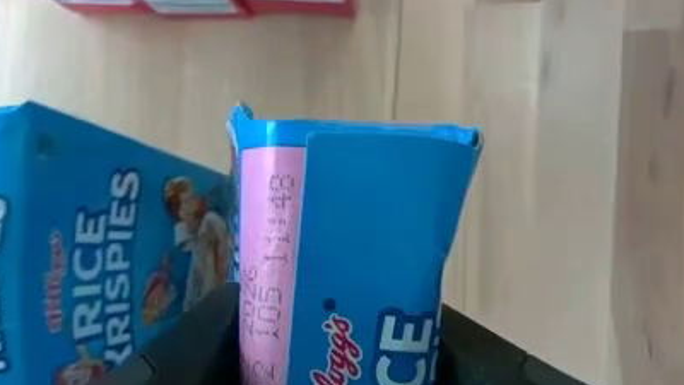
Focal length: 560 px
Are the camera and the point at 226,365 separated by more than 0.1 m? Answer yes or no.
No
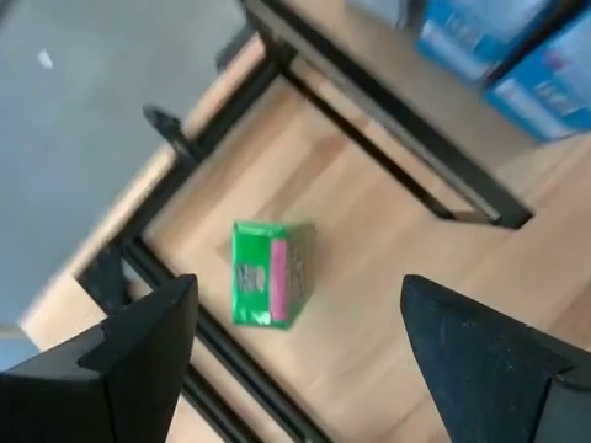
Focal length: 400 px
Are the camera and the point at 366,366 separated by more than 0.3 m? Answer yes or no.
Yes
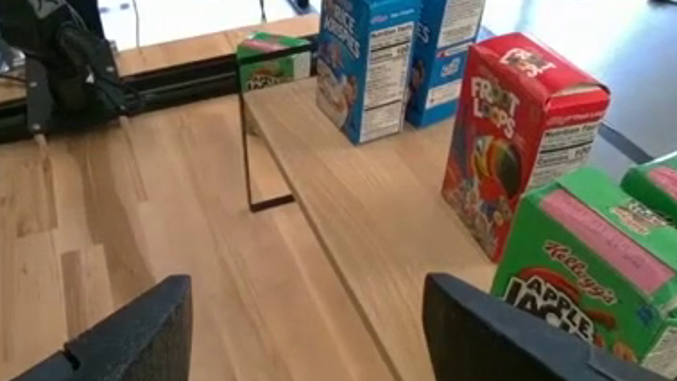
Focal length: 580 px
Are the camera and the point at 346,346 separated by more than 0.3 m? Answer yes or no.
Yes
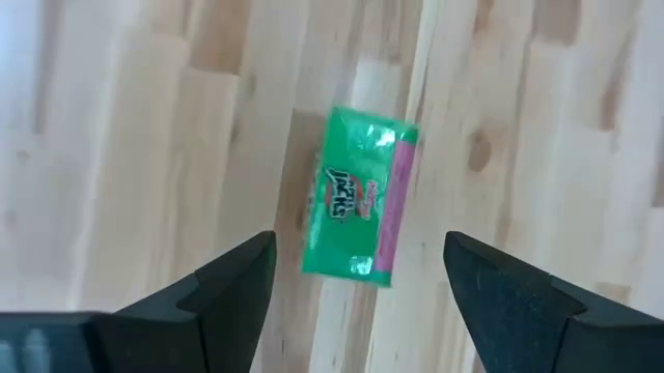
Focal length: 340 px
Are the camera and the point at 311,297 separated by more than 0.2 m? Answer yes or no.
Yes
